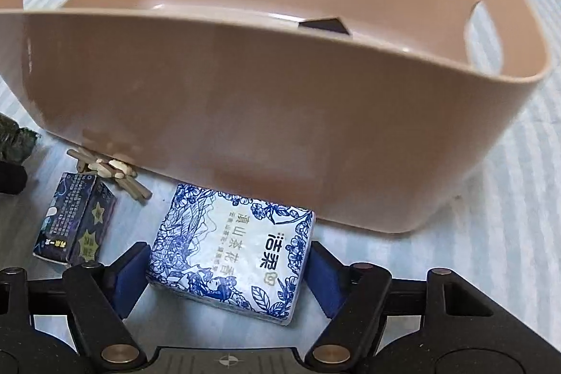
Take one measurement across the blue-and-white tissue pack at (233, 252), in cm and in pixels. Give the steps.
Actual size ≈ 5.4 cm
Edges: (156, 233), (304, 270)
Size in the image = √((304 − 156)² + (270 − 233)²) = 153 px
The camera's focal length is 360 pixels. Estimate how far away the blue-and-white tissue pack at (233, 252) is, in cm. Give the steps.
Depth = focal length × actual size / size in the image = 360 × 5.4 / 153 = 12.7 cm
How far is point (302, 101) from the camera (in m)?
0.105
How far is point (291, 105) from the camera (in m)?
0.108
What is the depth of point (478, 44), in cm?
24.8
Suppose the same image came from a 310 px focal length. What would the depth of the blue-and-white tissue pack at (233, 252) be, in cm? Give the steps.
Depth = focal length × actual size / size in the image = 310 × 5.4 / 153 = 10.9 cm
